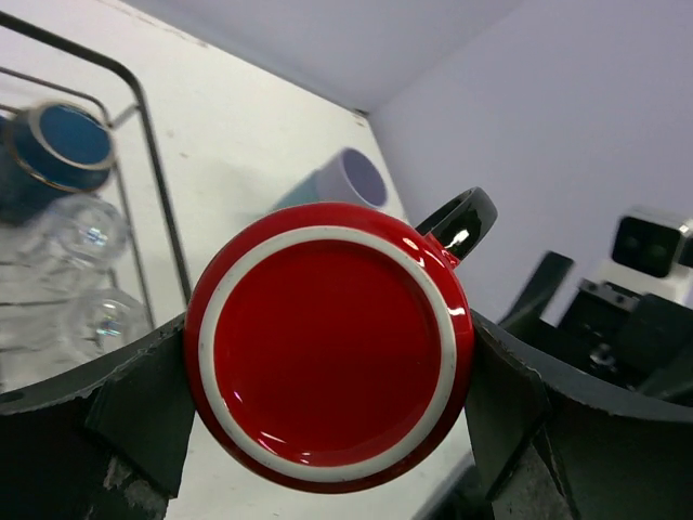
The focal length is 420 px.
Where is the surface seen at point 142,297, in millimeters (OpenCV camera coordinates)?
(-185, 30, 369)

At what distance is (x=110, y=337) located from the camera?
0.245m

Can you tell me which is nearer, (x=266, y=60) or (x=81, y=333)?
(x=81, y=333)

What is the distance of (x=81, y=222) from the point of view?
26.1 cm

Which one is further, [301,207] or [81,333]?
[81,333]

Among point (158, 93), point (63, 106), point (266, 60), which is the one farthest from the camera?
point (266, 60)

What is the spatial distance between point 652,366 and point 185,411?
0.282 meters

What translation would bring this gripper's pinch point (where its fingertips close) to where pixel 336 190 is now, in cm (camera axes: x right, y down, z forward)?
(-1.0, -10.2, 30.1)

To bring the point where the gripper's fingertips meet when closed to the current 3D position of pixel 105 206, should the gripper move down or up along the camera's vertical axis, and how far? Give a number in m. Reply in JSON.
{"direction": "up", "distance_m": 0.062}

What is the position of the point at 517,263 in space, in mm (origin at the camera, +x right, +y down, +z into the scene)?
(330, 1, 850)

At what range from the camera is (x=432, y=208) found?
94.9 cm

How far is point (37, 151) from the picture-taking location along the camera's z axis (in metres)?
0.251

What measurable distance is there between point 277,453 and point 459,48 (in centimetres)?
97.1

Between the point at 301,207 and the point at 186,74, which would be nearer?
the point at 301,207

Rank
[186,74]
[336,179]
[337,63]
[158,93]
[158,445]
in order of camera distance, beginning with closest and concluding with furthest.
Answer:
[158,445] < [336,179] < [158,93] < [186,74] < [337,63]

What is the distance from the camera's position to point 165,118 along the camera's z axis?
1.574 feet

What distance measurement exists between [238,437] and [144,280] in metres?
0.304

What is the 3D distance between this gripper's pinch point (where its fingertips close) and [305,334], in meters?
0.034

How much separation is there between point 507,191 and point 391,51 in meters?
0.363

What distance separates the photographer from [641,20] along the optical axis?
723 millimetres

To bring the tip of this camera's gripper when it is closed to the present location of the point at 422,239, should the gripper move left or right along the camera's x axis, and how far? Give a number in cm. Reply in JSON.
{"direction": "right", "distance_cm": 2.7}

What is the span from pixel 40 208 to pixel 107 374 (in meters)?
0.249

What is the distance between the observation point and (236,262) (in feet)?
0.362

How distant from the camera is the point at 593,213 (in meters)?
0.772

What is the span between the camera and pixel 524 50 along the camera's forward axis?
0.831m

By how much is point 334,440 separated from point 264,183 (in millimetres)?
496

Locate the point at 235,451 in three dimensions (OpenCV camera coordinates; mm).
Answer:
(-32, 52, 115)
